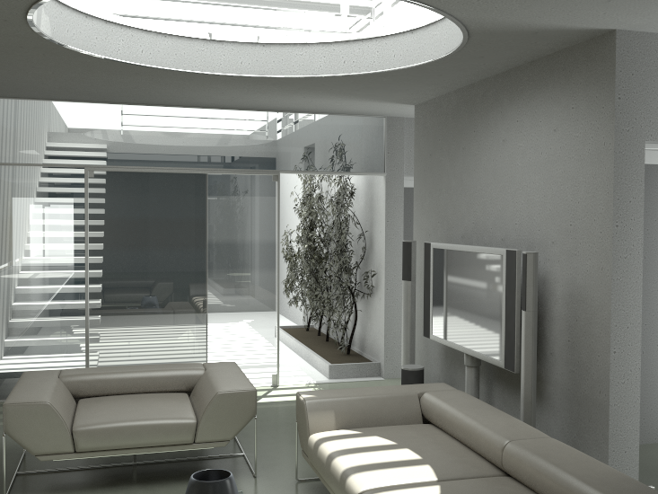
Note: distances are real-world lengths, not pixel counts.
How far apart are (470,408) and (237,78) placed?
3.07m

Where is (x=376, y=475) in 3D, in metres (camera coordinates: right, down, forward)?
(0.23, 1.10, 3.83)

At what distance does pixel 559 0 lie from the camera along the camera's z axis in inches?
147

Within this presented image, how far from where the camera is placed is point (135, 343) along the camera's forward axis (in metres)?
7.55

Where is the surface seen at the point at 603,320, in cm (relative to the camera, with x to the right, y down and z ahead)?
(154, 41, 438)

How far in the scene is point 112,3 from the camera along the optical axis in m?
5.01

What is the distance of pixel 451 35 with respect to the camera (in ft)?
16.0

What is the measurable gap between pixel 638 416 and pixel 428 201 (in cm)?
304

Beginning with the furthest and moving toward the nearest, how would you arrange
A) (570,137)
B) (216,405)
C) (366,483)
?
(216,405) > (570,137) > (366,483)

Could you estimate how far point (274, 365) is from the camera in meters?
7.88

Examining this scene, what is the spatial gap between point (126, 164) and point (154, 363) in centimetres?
187

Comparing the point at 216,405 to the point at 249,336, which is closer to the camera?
the point at 216,405

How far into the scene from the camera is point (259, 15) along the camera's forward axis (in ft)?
17.2

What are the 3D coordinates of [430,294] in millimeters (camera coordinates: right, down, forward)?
(811, 376, 6320)

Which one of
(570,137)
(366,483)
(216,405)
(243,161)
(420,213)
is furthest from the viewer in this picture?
(243,161)

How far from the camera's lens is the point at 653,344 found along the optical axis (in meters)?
4.59

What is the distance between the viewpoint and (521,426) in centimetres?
409

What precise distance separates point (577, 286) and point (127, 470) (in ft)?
10.2

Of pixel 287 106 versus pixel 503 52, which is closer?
pixel 503 52

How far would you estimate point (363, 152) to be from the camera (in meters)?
8.06

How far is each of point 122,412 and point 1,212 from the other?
9.93 feet

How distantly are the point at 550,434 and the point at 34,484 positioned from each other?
3224 millimetres

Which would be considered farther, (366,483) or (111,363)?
(111,363)
